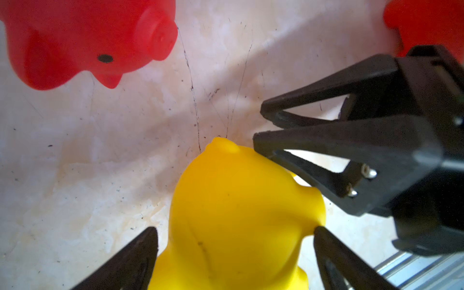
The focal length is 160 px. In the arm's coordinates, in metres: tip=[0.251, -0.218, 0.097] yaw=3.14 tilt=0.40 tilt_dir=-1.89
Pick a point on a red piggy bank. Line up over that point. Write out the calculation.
Red piggy bank: pixel (66, 37)
Spot straight below the gripper: (223, 184)
Gap right in the picture ≈ -0.085 m
Gap up in the picture ≈ 0.102 m
Picture right, in the arm's axes = (cos(yaw), sin(yaw)) = (cos(3.14), sin(3.14)) = (-1.000, 0.002)
Picture up, in the arm's axes = (-sin(yaw), cos(yaw)) = (-0.002, -1.000)
Move = gap right * picture right + gap up * picture up = -0.085 * (-1.000, 0.002) + 0.102 * (-0.002, -1.000) = (0.085, -0.102) m
Goal = tip + move = (0.251, -0.218) + (0.085, -0.102) = (0.336, -0.320) m
Distance to move = sqrt(0.085^2 + (-0.102)^2) = 0.133 m
Lined up before the move (within 0.02 m)? 0.133 >= 0.02, so no
